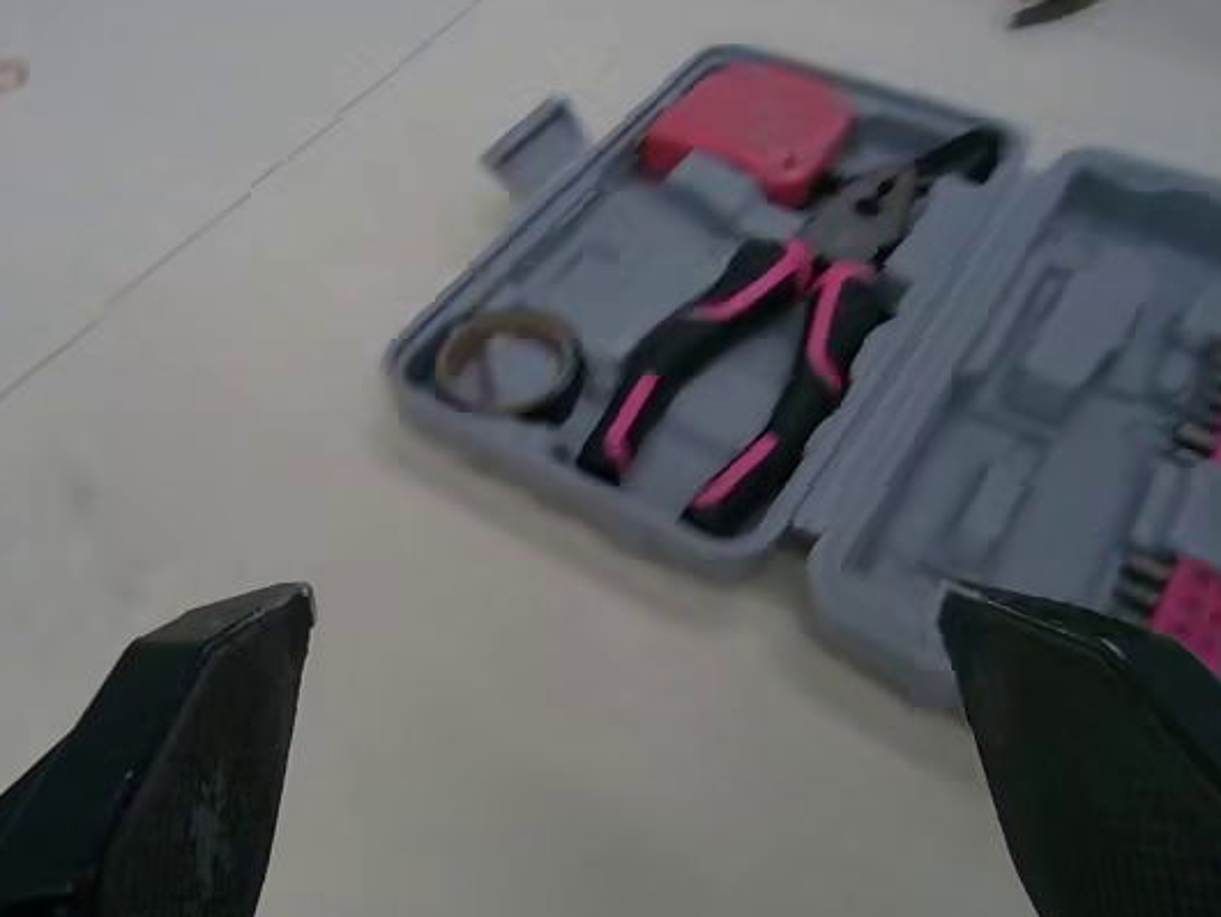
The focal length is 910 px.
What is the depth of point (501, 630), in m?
0.219
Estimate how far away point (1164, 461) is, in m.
0.223
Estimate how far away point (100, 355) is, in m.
0.293
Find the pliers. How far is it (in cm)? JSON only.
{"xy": [823, 339], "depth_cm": 24.4}
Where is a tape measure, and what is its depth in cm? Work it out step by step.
Position in the image: (752, 130)
Edges: (667, 108), (839, 150)
Size in pixels = √((839 − 667)² + (150 − 108)²) = 177 px
Actual size ≈ 6.0 cm
Distance = focal length × actual size / size in pixels = 910 × 6.0 / 177 = 30.8 cm
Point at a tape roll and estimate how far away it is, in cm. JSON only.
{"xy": [505, 358], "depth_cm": 25.6}
